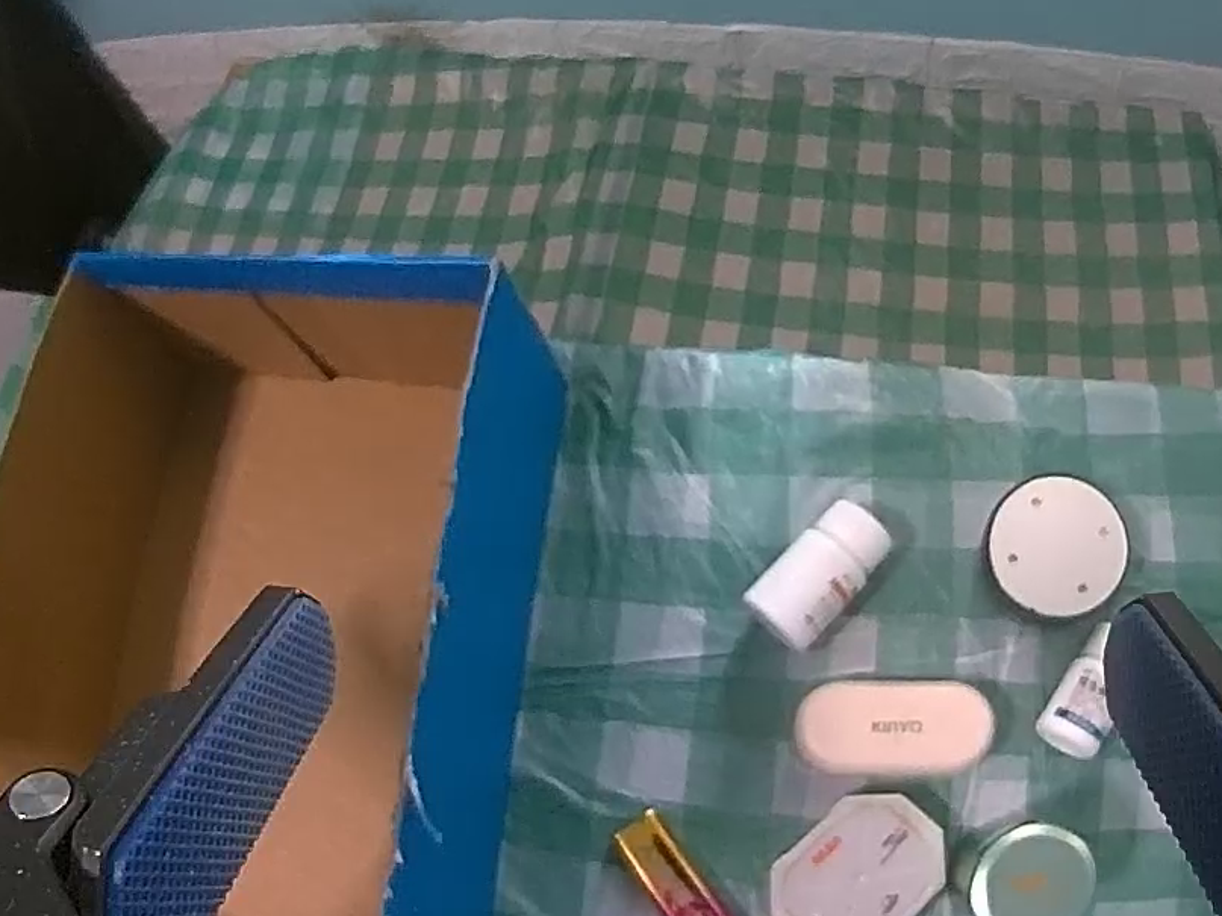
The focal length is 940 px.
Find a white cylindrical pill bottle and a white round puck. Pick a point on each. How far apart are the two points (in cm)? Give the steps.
White cylindrical pill bottle: pixel (819, 574), depth ~ 34.6 cm
White round puck: pixel (1057, 544), depth ~ 34.2 cm
Difference across the image ~ 9.4 cm
Depth difference = 34.6 - 34.2 = 0.4 cm
Distance = sqrt(difference across the image**2 + depth difference**2) = sqrt(9.4**2 + 0.4**2) = 9.4 cm
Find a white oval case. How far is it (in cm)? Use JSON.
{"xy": [895, 730], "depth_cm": 31.8}
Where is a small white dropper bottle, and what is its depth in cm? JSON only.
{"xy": [1080, 692], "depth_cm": 31.7}
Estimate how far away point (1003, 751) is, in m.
0.333
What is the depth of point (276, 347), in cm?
41.4
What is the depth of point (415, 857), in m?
0.247
